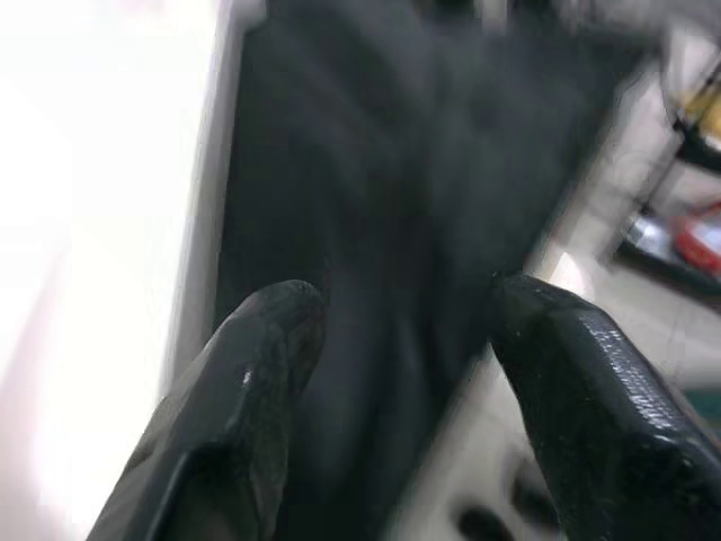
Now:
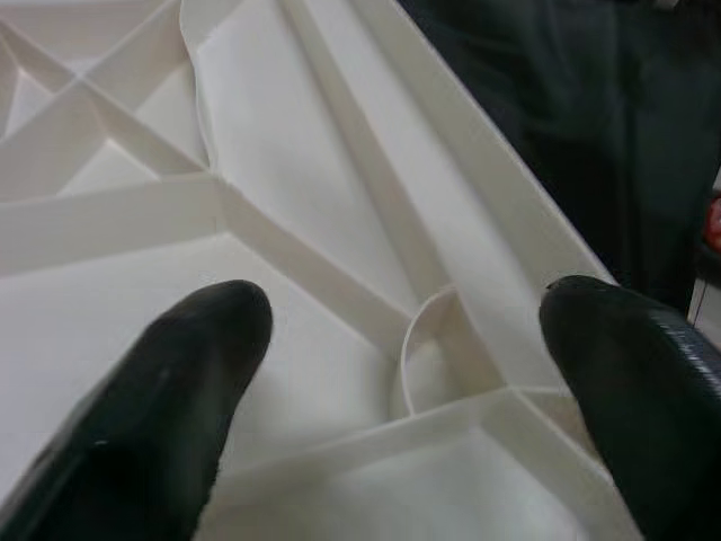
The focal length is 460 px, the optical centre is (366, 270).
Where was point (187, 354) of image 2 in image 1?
on the gripper
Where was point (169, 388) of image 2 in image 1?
on the gripper
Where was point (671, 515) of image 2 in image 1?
on the gripper
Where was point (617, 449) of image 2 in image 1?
on the gripper
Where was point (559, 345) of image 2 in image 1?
on the gripper
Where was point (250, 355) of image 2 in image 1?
on the gripper
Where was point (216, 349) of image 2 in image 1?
on the gripper
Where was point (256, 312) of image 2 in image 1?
on the gripper
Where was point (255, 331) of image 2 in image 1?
on the gripper
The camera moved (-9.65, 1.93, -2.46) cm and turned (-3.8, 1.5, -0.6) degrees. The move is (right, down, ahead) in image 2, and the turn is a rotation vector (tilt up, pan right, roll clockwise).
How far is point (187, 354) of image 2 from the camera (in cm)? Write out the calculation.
Same point in image 1: it moves with the camera, so can't triangulate
Estimated depth ≈ 6.8 cm
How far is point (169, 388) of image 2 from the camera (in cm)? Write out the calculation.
Same point in image 1: it moves with the camera, so can't triangulate
Estimated depth ≈ 6.2 cm
